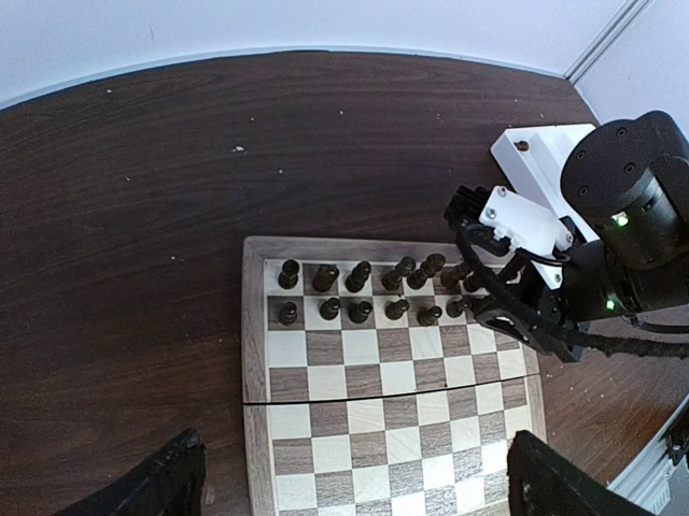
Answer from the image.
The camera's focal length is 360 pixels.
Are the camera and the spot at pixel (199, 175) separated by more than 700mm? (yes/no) no
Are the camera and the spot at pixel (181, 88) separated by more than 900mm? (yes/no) no
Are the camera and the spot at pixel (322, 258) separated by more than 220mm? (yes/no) yes
